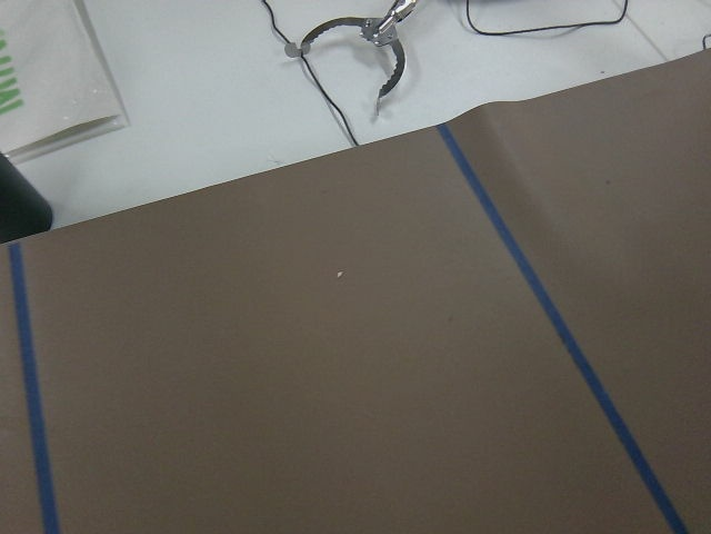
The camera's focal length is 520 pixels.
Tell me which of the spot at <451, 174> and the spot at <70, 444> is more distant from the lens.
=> The spot at <451, 174>.
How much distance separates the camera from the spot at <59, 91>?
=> Roughly 63.5 cm.
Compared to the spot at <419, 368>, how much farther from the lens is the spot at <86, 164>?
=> Roughly 19.4 cm.
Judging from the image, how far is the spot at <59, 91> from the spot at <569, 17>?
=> Roughly 69.5 cm.
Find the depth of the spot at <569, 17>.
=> Roughly 74.0 cm.
